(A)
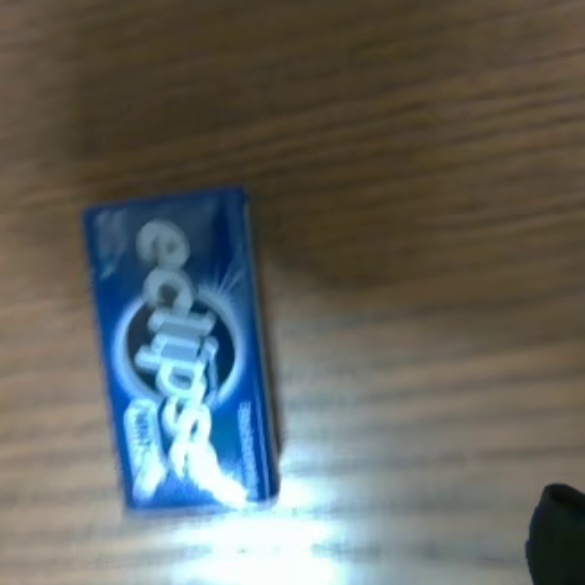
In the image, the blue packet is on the left.
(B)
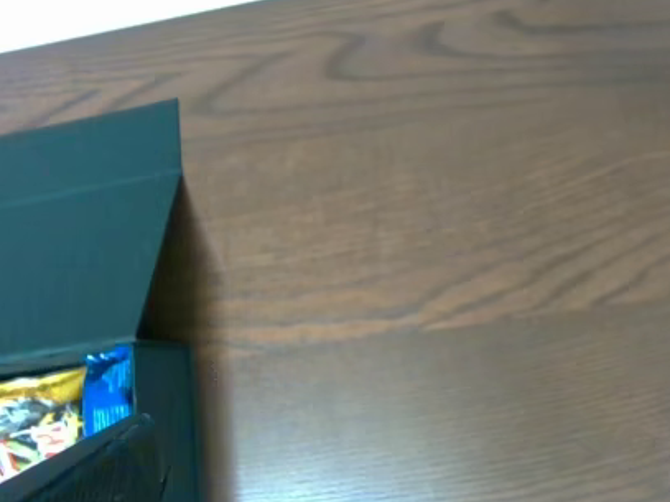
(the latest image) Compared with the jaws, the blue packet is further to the left in the image.
